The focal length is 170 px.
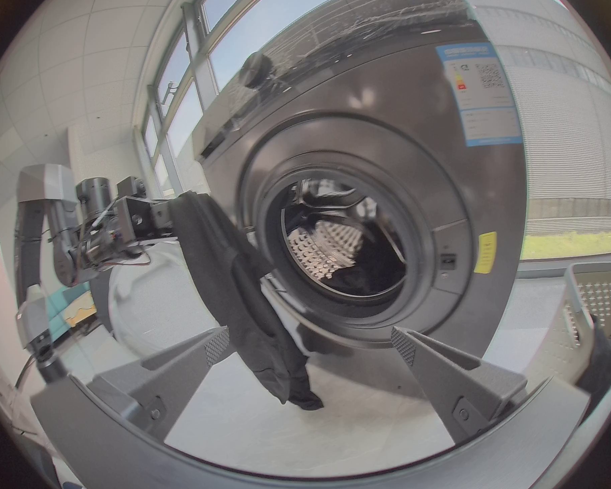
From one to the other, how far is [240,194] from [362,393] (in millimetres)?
649

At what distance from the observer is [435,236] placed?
0.607 feet

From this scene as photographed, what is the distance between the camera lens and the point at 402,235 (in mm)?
208

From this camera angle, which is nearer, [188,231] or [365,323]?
[188,231]

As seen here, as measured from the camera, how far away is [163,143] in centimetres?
182.8

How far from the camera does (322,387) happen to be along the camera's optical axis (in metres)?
0.484

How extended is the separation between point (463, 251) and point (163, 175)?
146.05 inches

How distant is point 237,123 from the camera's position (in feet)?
0.831

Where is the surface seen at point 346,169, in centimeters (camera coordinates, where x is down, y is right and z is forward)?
(-9.7, 5.2, 21.0)

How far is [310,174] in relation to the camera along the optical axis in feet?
0.787

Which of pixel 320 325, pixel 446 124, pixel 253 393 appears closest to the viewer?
pixel 446 124

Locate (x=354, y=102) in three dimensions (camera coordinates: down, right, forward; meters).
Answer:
(-0.160, 0.056, 0.158)

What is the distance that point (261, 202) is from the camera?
0.328 meters

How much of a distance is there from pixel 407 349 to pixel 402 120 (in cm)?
20.4

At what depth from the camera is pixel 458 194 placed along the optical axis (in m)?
0.146

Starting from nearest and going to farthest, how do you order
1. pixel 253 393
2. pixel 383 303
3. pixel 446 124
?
pixel 446 124
pixel 383 303
pixel 253 393

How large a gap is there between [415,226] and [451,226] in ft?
0.145

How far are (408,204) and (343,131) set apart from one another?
0.119 metres

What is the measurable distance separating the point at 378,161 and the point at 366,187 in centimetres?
3.6

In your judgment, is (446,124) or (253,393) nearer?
(446,124)

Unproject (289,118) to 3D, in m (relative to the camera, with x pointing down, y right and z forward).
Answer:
(-0.176, -0.023, 0.210)

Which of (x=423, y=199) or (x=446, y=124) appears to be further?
(x=423, y=199)

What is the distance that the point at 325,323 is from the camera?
395 millimetres
